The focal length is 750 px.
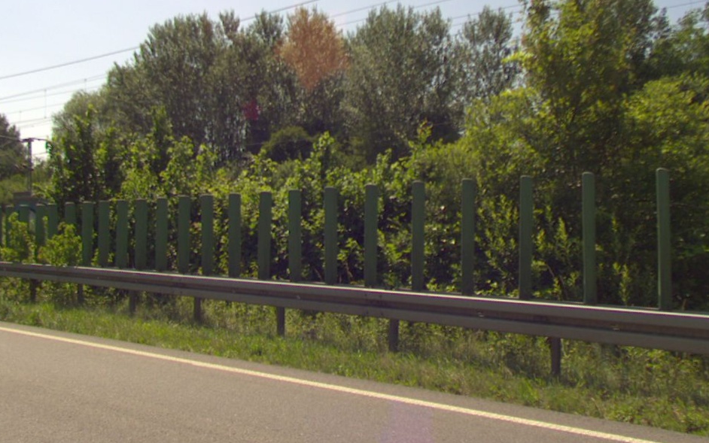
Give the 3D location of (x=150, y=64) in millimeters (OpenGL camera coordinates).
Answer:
(-17008, 12721, -60762)

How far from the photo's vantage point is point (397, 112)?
4608cm

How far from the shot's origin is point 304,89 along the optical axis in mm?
52674

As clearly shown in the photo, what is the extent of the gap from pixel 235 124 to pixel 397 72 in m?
15.5

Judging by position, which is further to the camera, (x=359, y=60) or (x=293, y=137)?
(x=359, y=60)

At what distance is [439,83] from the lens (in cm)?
4603

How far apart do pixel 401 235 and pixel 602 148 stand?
3.28m

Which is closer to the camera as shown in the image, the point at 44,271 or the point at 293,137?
the point at 44,271

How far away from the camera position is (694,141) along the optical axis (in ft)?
35.7

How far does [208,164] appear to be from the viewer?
16.9m

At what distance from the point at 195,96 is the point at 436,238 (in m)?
48.8

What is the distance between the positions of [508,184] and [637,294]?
88.3 inches

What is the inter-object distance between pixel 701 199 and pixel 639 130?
1195 mm

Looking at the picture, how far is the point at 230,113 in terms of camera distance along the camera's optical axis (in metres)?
56.0

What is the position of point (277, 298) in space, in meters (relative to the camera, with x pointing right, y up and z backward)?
(-1.00, -0.96, -9.55)

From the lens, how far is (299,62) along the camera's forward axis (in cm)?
5344

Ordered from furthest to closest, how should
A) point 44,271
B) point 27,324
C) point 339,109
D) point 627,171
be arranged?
point 339,109 > point 44,271 > point 627,171 > point 27,324

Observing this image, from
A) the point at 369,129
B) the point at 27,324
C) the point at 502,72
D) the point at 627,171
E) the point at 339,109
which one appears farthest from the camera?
the point at 339,109

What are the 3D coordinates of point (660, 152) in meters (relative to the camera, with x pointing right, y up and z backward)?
(4.47, 1.00, -11.65)

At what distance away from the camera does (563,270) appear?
10550 mm

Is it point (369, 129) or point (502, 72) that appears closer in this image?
point (369, 129)

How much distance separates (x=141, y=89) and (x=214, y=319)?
5299cm

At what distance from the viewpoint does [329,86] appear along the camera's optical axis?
5439cm
